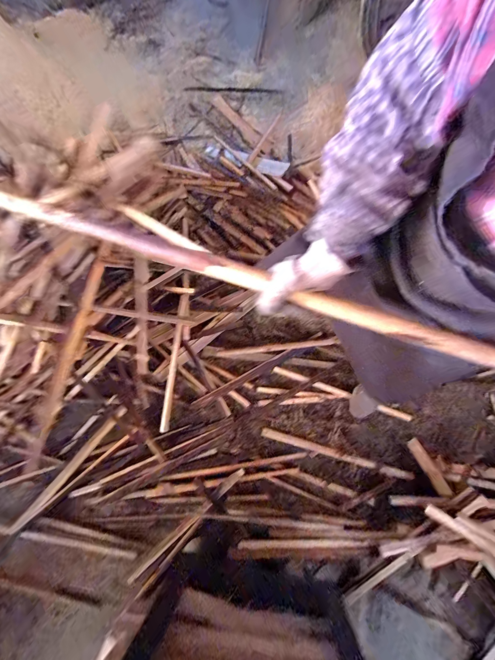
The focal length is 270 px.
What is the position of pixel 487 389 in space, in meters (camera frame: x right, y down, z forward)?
(0.838, 0.206, 0.946)

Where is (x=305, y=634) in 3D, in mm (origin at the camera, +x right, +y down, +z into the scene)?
(132, 696, 621)

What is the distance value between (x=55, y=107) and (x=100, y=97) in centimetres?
25.2

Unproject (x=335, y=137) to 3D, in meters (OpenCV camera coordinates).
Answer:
(0.103, -0.225, 0.317)

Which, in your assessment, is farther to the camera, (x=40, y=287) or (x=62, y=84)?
(x=62, y=84)

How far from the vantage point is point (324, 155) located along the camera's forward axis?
0.33 meters

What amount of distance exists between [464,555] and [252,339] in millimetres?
832

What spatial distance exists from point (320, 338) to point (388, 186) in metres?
0.71

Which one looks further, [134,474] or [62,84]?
[62,84]

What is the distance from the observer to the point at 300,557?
2.758ft

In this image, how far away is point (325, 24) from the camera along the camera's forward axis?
1.52 meters

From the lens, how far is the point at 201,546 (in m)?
0.83

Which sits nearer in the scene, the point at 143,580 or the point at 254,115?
the point at 143,580

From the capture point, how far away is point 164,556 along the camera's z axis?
874mm

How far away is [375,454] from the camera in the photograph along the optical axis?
0.89 meters

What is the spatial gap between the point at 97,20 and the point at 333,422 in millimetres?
2717

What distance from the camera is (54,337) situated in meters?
0.71

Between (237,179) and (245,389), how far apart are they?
825 mm

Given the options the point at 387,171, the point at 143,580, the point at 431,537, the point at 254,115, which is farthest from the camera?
the point at 254,115

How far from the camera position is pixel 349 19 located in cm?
150.5

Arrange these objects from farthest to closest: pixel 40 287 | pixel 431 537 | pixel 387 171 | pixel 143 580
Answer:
pixel 143 580 → pixel 431 537 → pixel 40 287 → pixel 387 171

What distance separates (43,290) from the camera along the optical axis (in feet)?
2.20

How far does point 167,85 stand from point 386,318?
5.878ft
